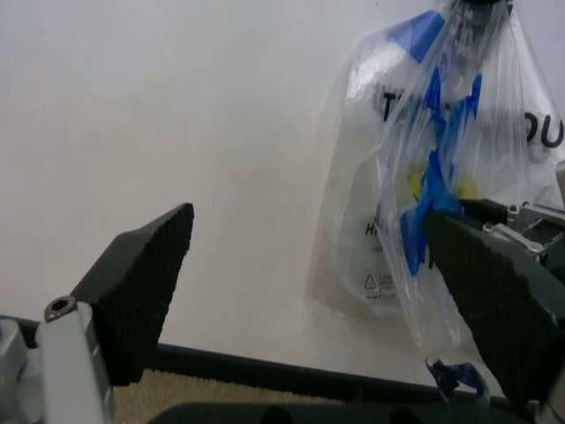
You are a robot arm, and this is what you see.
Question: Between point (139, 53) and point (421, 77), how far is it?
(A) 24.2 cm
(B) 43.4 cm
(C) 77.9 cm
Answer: B

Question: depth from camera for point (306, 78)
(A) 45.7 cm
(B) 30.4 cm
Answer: A

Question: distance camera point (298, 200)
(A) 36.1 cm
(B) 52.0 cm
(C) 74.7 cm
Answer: B

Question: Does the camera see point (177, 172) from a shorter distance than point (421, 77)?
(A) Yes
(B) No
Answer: B

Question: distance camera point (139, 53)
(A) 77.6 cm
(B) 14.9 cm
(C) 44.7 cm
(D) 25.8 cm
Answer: C

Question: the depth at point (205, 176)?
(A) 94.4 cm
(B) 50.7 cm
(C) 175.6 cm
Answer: B

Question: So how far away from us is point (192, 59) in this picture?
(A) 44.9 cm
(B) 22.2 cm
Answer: A

